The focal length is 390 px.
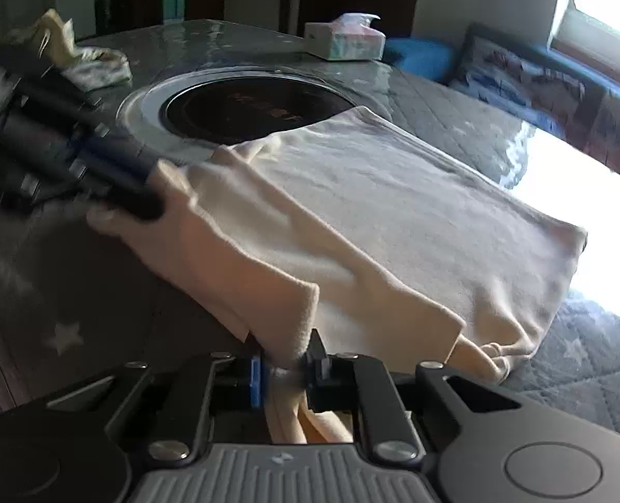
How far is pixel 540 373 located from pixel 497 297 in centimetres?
5.7

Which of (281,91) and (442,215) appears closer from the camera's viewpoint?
(442,215)

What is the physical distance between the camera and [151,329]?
0.623 feet

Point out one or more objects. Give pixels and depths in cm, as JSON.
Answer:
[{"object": "crumpled yellowish cloth", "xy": [73, 50], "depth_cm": 48.7}, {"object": "garment", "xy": [386, 207], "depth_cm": 28.9}, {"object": "tissue box", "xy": [345, 38], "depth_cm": 58.7}, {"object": "round dark hob", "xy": [256, 113], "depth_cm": 41.8}]

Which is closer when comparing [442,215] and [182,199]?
[182,199]

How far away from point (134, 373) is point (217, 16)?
3.332 meters

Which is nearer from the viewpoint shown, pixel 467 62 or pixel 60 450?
pixel 60 450

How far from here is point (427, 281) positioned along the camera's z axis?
234mm

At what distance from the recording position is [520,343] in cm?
18.6

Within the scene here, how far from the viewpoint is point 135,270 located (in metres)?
0.218

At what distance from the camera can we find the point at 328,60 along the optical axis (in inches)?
23.75

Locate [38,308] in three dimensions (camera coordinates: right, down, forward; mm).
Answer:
(-158, 35, 185)

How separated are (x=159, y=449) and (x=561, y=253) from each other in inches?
12.55

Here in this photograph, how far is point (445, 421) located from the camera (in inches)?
2.73

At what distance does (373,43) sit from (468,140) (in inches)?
12.37

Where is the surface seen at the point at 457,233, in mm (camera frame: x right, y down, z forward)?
(111, -13, 275)

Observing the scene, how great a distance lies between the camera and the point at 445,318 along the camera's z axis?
0.178 meters

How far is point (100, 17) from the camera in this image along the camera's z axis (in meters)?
3.426
